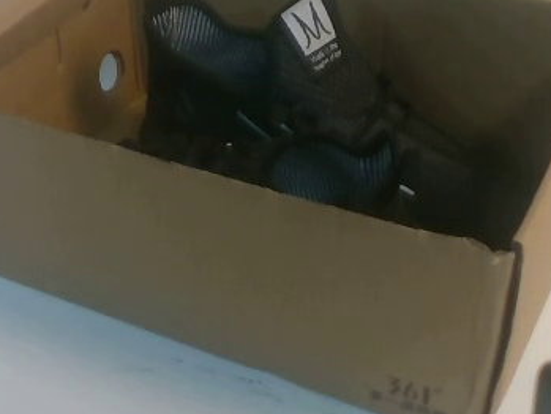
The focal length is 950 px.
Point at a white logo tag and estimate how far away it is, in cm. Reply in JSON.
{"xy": [307, 19], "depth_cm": 52.7}
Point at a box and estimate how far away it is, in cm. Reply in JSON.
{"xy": [406, 323], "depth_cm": 41.3}
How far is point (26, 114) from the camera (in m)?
0.56
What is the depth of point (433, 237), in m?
0.37
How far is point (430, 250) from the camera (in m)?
0.38
